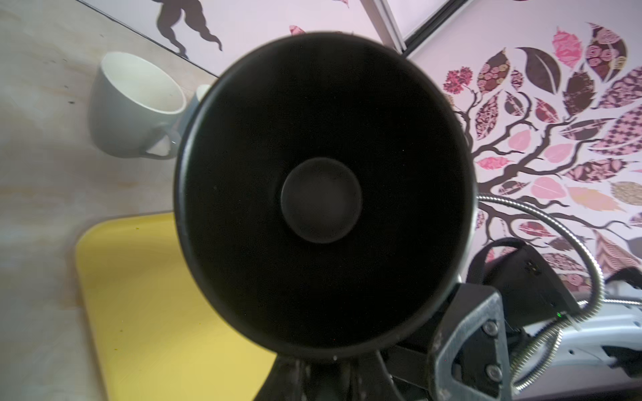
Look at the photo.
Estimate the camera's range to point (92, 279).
8.4 in from the camera.
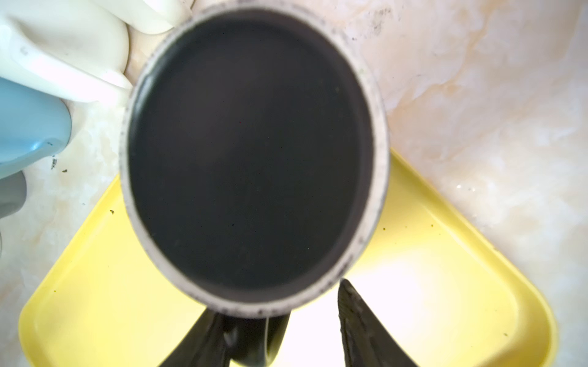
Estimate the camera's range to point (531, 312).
4.5 in from the camera.
